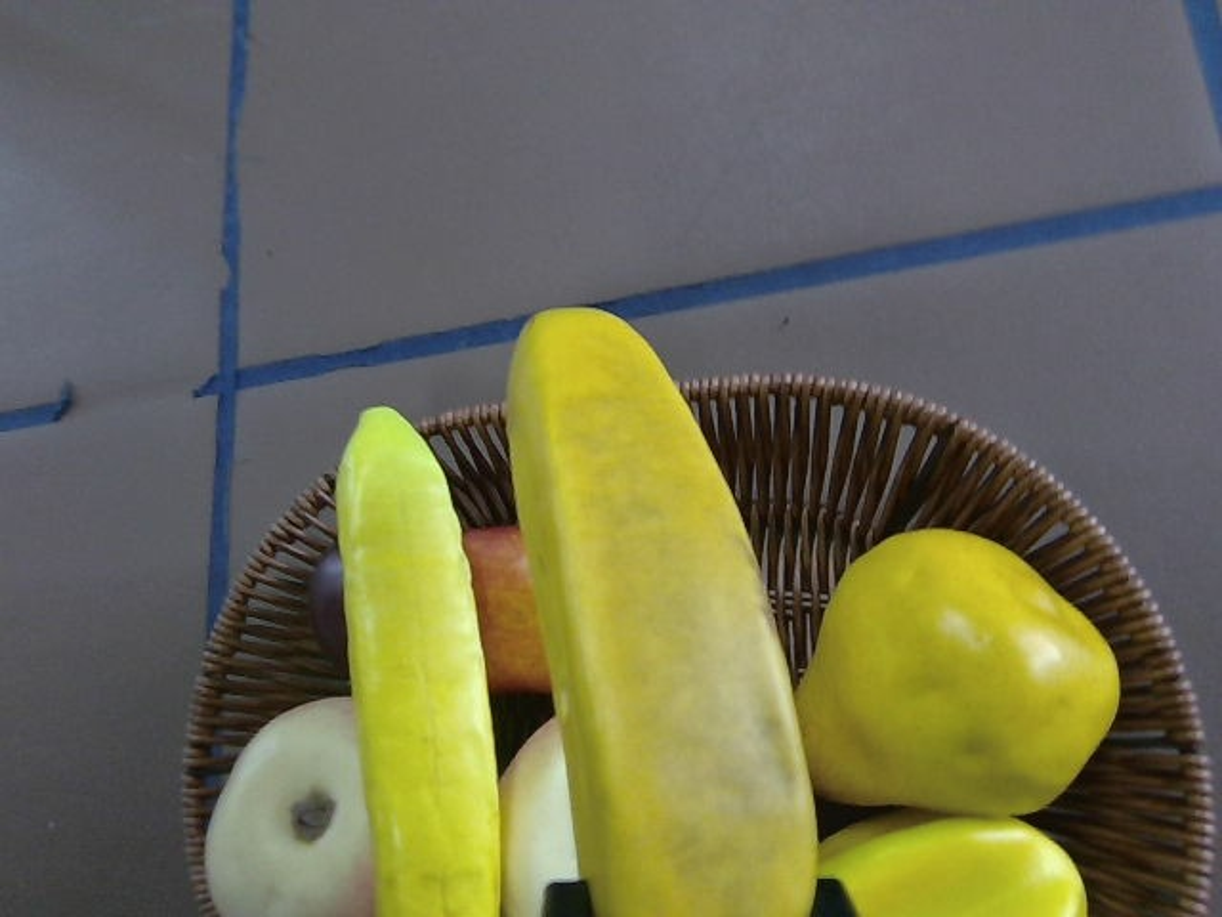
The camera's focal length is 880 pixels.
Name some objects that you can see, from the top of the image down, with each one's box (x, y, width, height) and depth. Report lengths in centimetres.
yellow bitter melon: [508, 308, 309, 609], 12.7 cm
brown wicker basket: [181, 374, 1033, 543], 29.4 cm
yellow bitter melon: [336, 407, 164, 510], 22.9 cm
dark purple plum: [307, 546, 42, 132], 29.4 cm
red apple: [204, 697, 170, 220], 24.9 cm

